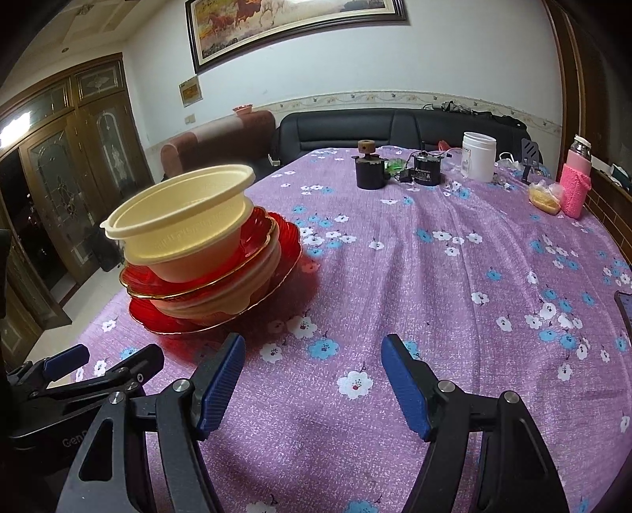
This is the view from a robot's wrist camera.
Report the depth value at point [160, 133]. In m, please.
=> 2.229m, roughly.
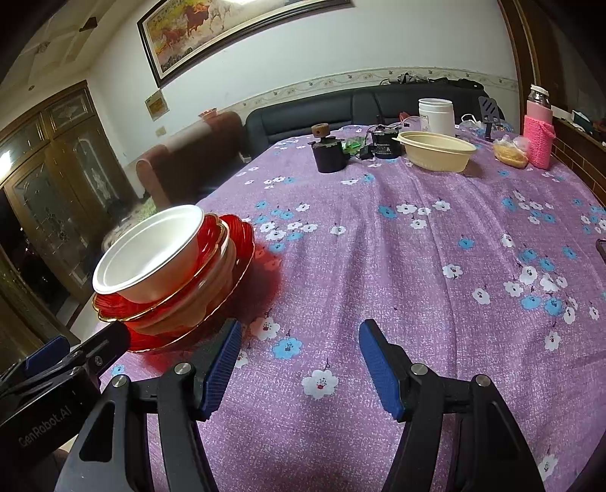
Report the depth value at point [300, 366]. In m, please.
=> 0.167m, roughly.
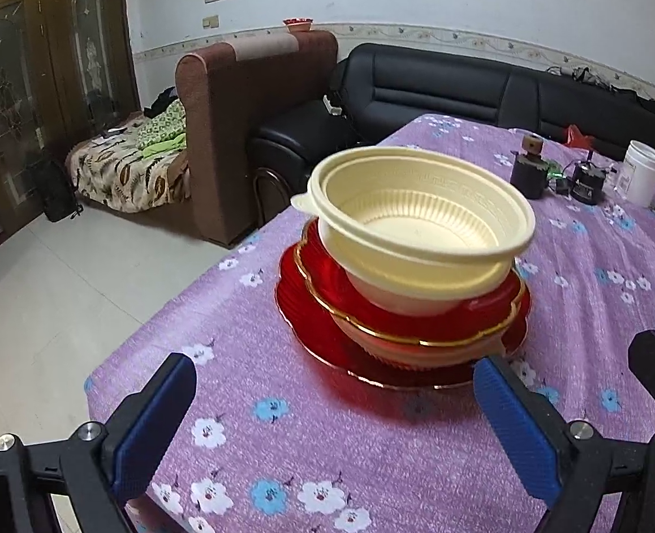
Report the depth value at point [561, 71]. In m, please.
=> 1.245m, roughly.
